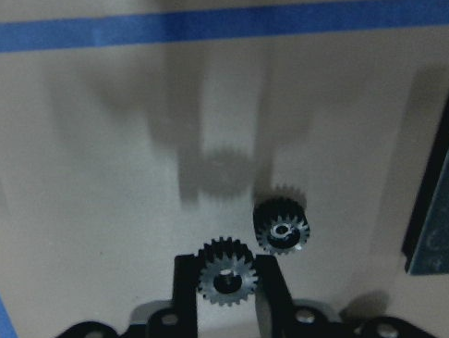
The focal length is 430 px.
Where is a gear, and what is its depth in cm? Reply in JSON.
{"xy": [227, 273], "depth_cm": 14.3}
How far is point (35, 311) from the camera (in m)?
0.207
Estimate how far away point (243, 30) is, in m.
0.139
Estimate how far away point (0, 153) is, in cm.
16.1
